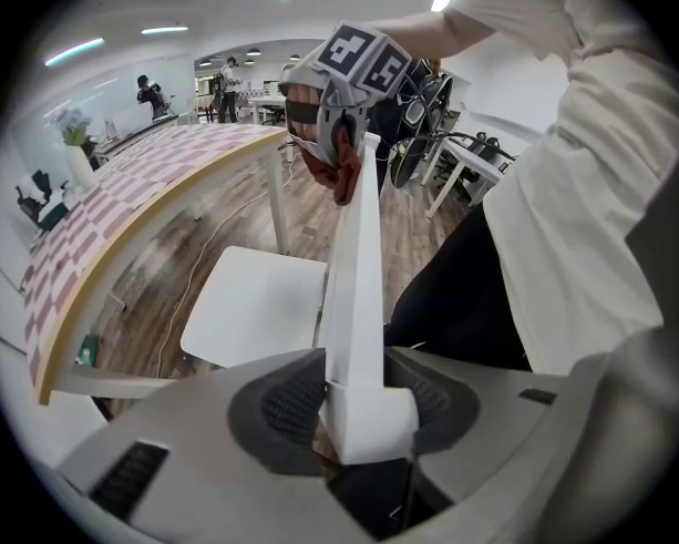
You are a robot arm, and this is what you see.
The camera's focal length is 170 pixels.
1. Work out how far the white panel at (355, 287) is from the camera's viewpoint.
9.8 centimeters.
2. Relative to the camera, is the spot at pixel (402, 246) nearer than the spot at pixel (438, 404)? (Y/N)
N.
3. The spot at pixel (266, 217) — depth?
124.8 centimeters.
